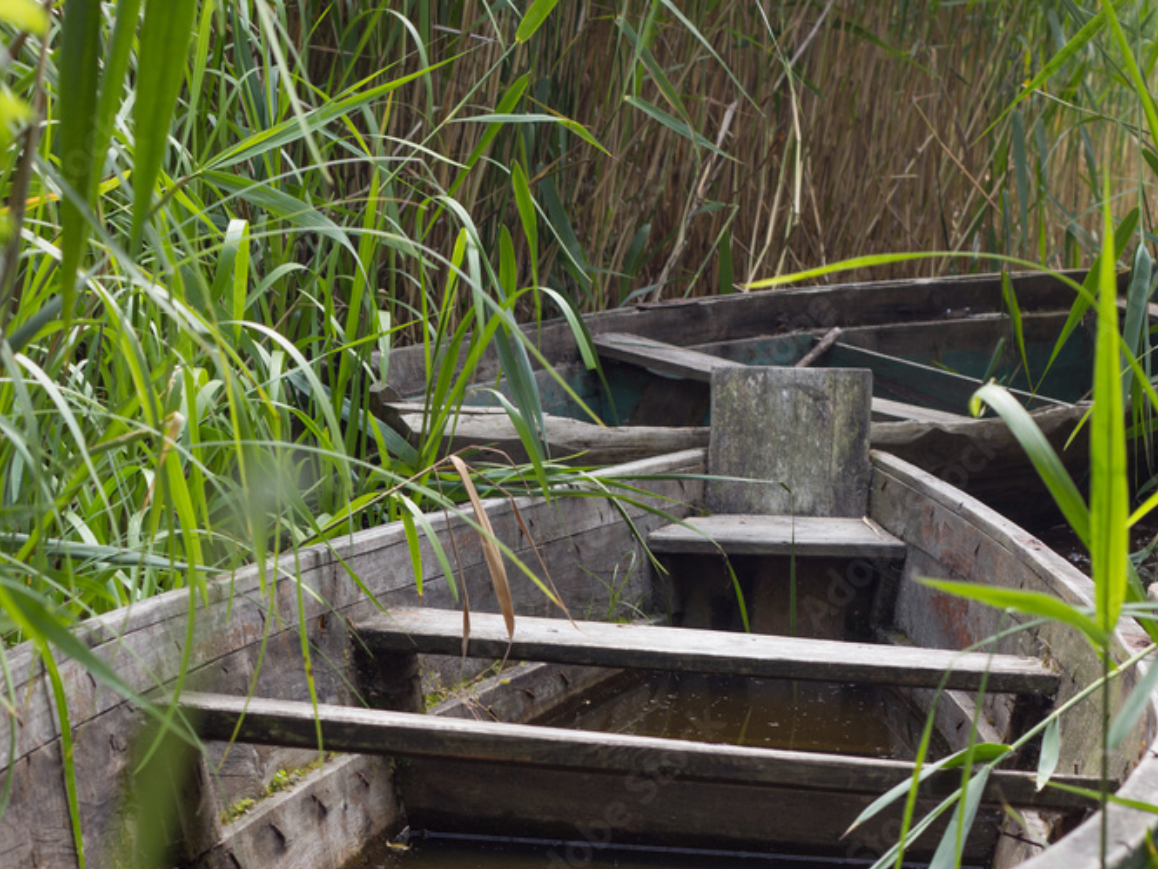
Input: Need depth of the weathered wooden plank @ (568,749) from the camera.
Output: 2.053 m
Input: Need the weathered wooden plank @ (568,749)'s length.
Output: 1.005 m
